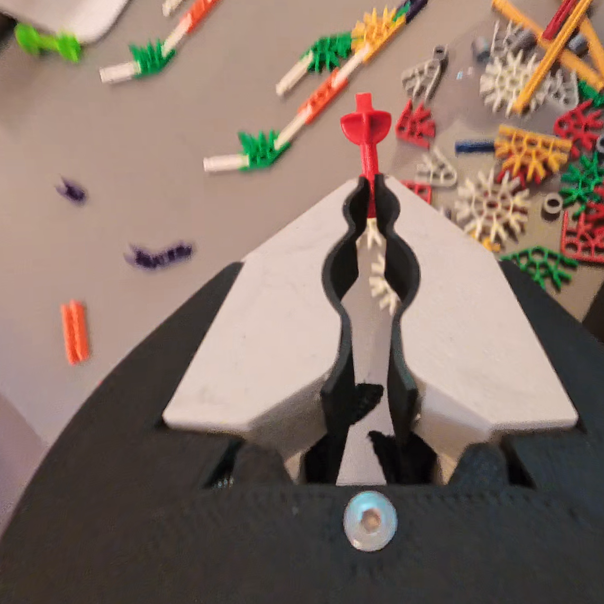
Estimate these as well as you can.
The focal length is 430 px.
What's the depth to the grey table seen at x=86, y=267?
319 mm
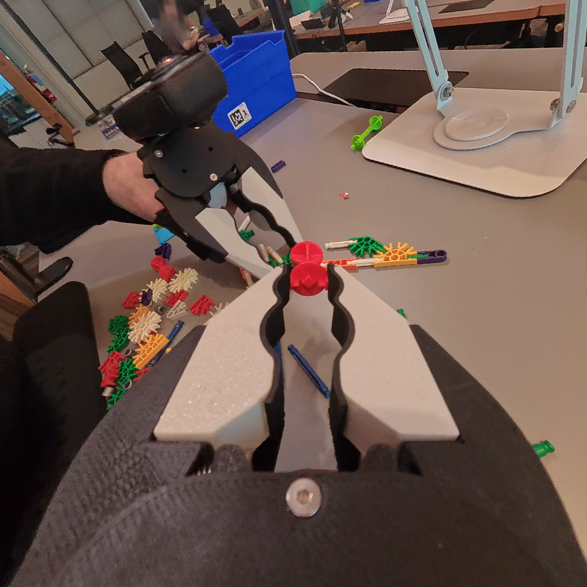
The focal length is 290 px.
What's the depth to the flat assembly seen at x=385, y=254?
265 mm
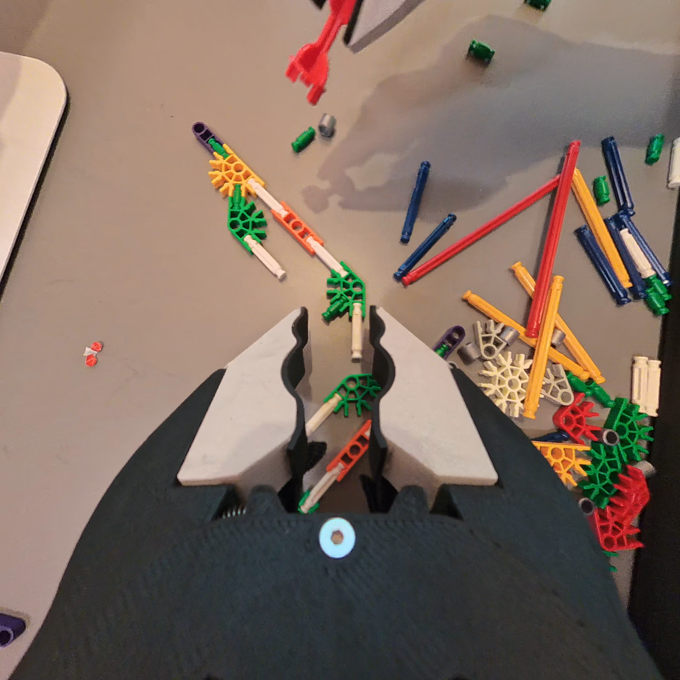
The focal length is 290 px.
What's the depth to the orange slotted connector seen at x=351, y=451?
166 mm
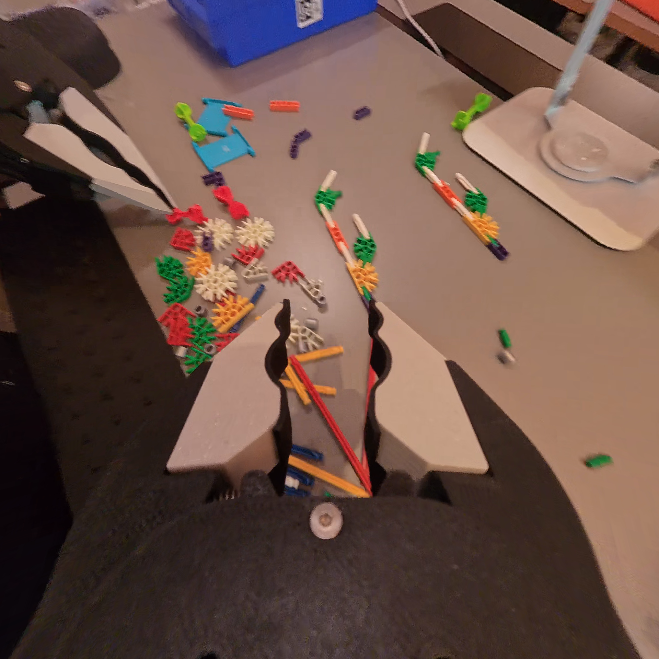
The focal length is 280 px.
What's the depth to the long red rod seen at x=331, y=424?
213 mm
